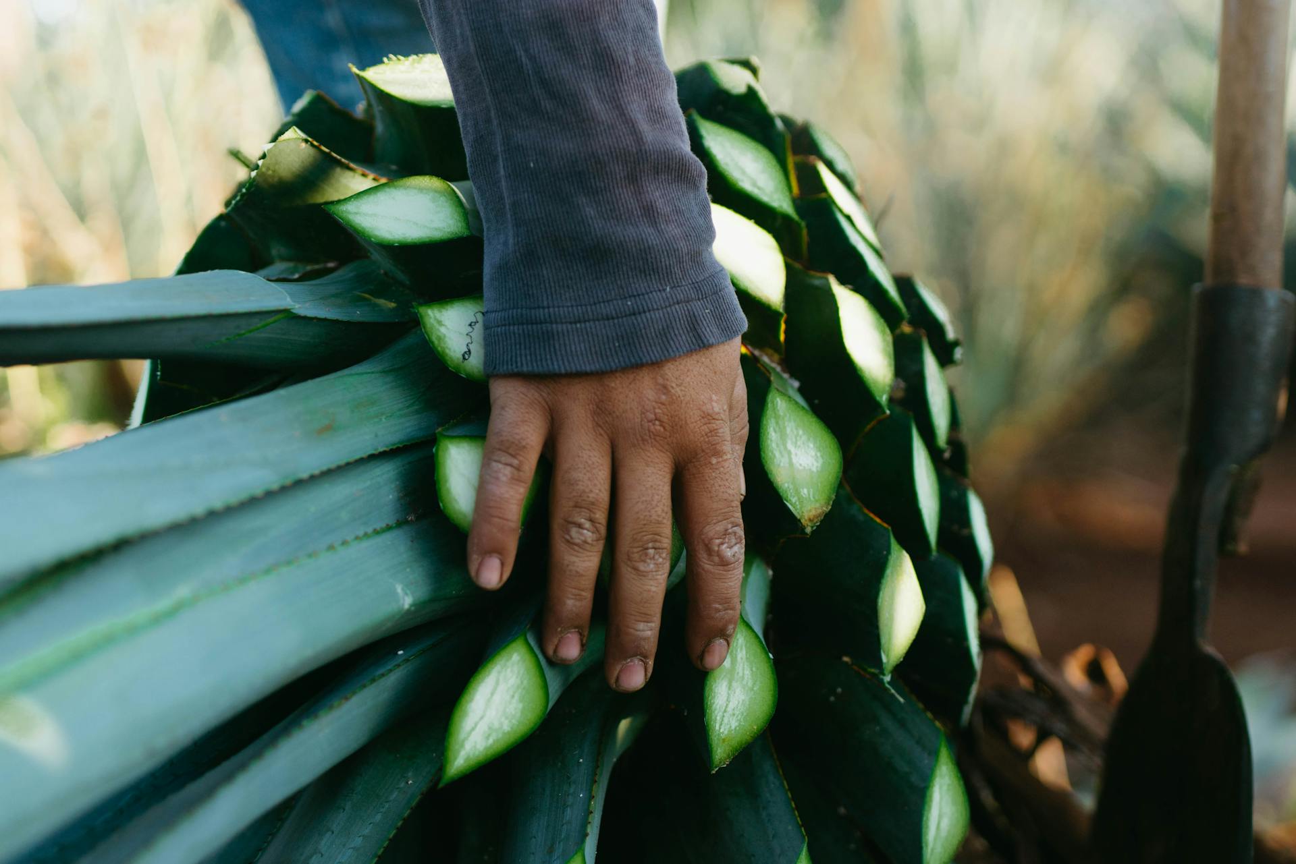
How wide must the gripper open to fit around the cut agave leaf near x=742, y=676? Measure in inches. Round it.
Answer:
1
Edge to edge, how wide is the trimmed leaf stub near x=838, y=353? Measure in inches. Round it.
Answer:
2
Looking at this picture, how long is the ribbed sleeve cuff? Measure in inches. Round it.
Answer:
4
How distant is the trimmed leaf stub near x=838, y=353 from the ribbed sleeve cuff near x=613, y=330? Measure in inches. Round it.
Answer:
4
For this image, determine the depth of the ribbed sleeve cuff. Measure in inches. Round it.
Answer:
17
